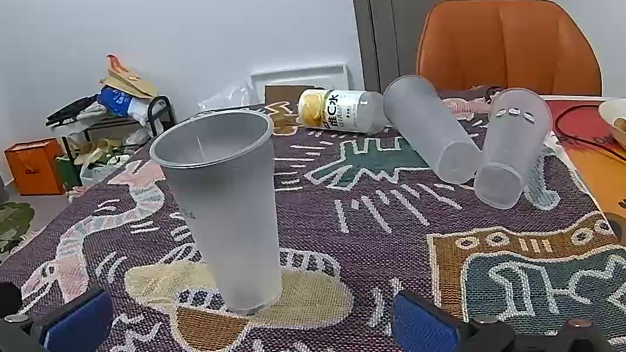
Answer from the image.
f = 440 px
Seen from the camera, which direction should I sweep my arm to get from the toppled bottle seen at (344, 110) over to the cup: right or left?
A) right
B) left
B) left
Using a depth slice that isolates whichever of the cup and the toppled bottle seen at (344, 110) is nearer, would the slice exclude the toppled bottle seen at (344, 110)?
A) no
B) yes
B) yes
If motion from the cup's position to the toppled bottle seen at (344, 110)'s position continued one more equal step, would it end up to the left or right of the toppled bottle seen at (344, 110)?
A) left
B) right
B) right
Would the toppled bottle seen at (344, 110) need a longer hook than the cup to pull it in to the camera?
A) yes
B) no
A) yes
